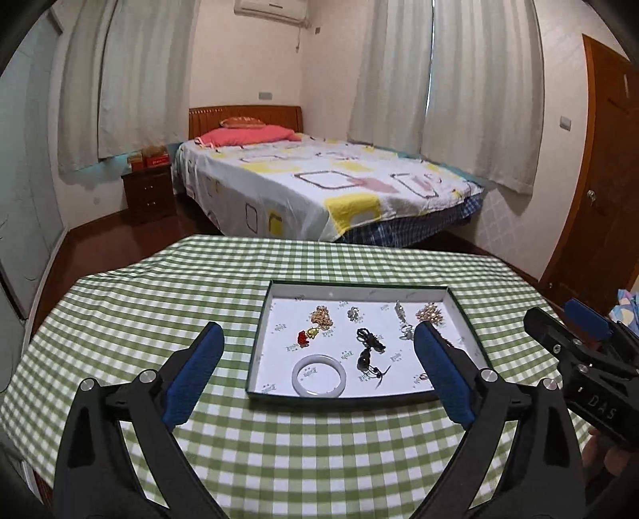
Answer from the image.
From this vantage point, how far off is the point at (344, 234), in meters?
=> The depth is 0.674 m.
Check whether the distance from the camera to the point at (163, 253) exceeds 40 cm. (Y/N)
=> Y
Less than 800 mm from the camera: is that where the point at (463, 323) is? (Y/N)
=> Y
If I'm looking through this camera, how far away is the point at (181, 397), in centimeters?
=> That's 6.8 cm.
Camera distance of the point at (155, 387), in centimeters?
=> 6.2 cm, roughly.
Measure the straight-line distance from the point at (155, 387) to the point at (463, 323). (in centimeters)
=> Approximately 42.4 cm.
